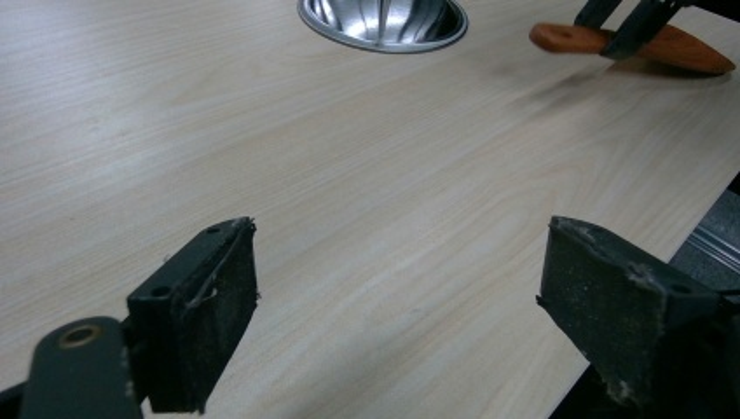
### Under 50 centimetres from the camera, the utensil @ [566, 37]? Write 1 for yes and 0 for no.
1

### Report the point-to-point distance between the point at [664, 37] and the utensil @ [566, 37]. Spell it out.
eleven centimetres

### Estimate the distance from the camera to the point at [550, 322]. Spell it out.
sixteen centimetres

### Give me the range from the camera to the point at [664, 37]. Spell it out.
twenty-eight centimetres

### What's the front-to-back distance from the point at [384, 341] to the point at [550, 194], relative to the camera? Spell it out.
six centimetres

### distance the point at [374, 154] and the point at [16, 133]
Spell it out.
nineteen centimetres

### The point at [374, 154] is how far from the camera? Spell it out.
twenty-one centimetres

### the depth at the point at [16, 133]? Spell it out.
nineteen centimetres

